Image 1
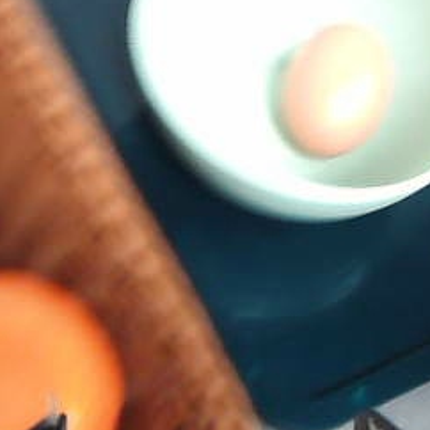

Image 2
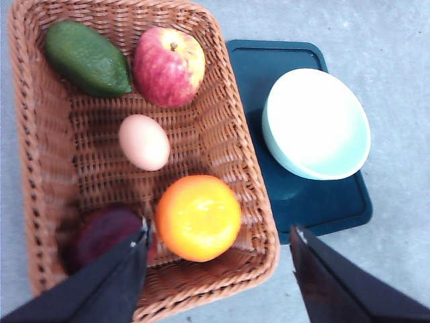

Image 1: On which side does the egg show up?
right
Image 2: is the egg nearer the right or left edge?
left
